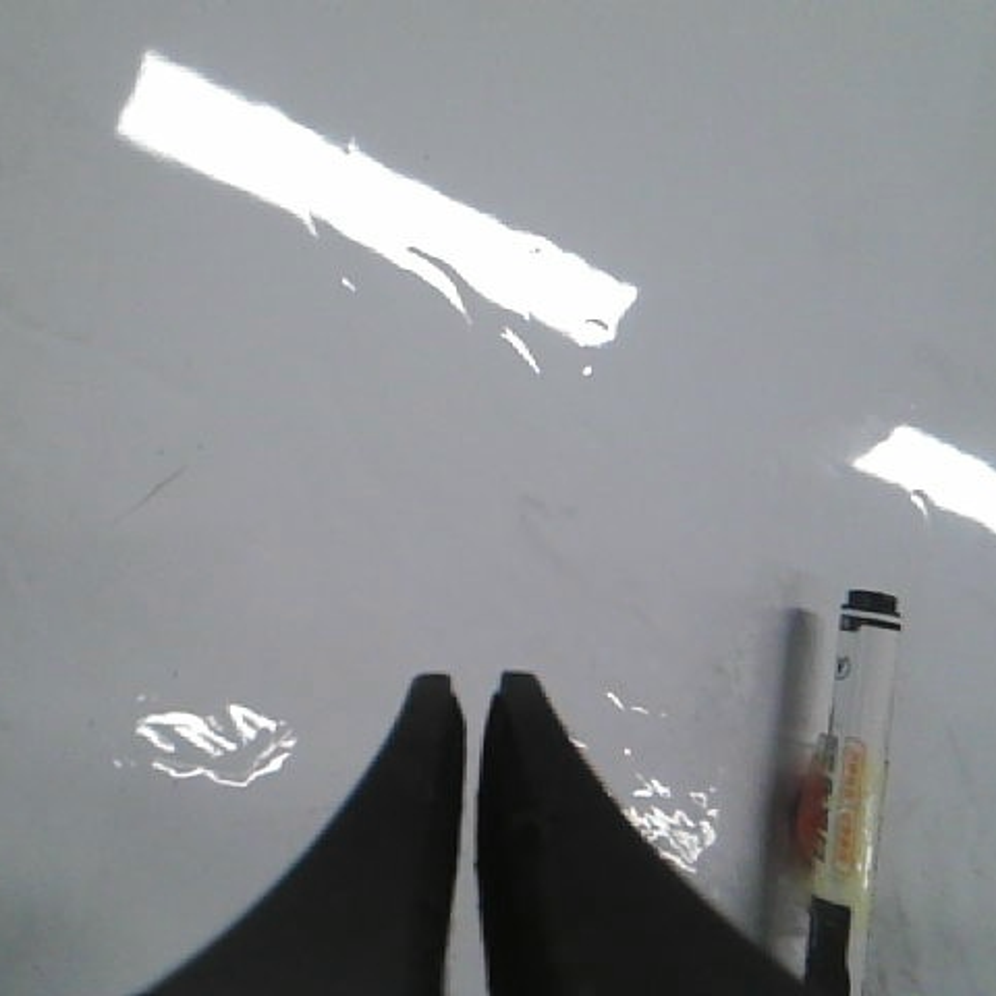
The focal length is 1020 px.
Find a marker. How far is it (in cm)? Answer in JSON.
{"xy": [849, 756], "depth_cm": 28.9}
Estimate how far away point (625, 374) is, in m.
0.28
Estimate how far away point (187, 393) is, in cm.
22.5
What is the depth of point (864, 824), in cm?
28.4
